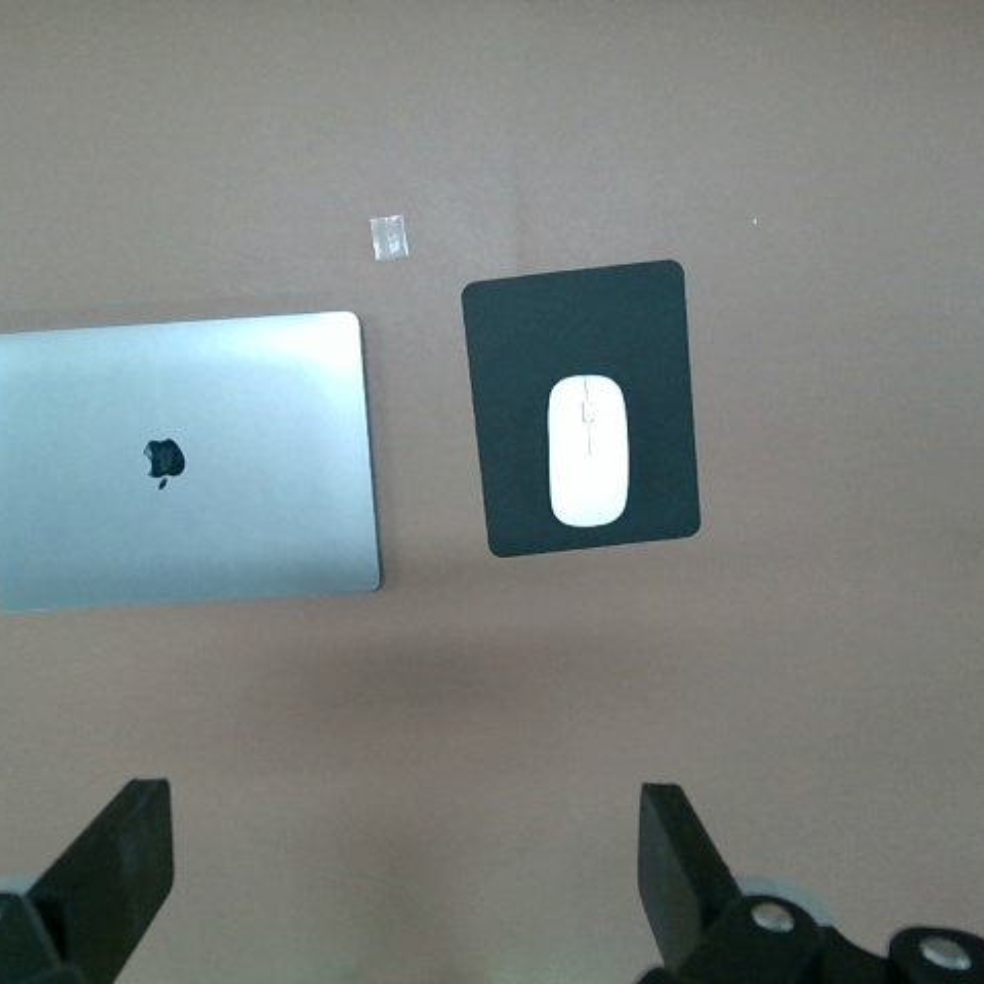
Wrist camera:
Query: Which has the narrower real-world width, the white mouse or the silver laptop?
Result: white mouse
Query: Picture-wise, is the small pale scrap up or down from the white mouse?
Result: up
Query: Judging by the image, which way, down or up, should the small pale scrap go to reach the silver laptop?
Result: down
